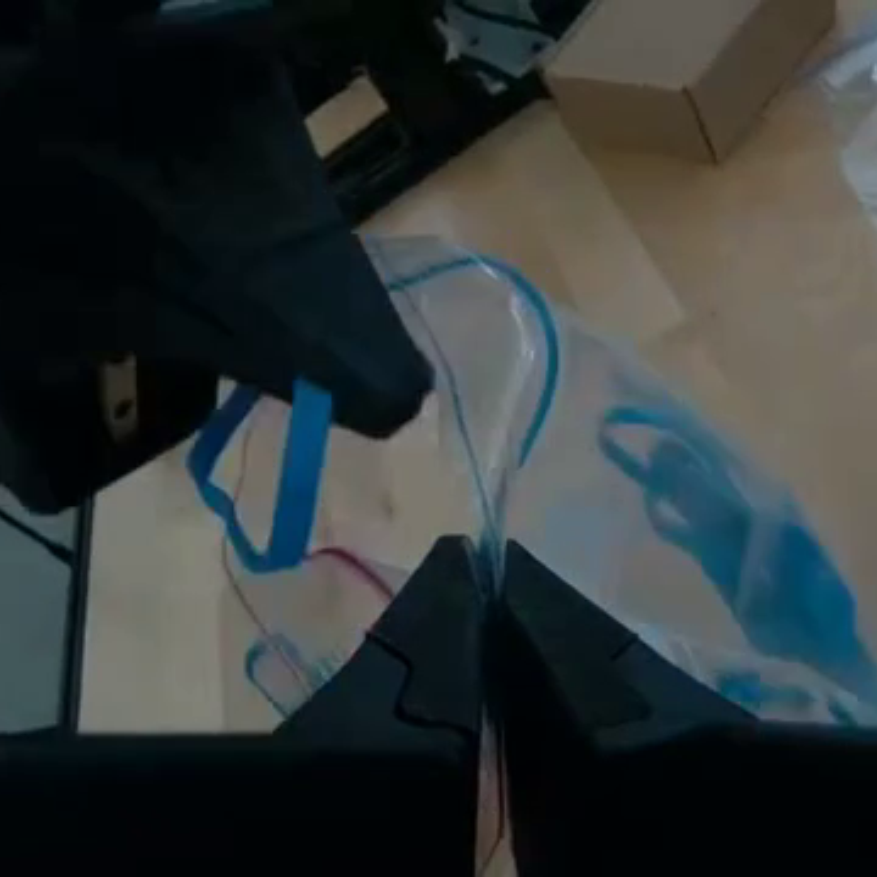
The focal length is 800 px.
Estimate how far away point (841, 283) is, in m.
0.333
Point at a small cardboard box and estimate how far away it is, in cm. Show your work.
Location: (668, 69)
Edges: (546, 80), (790, 80)
Size in the image = 790 - 546 = 244 px
Actual size: about 12.3 cm
Depth = focal length * actual size / size in the image = 800 * 12.3 / 244 = 40.3 cm
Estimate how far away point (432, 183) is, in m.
0.535
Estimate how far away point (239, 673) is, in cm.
42.2
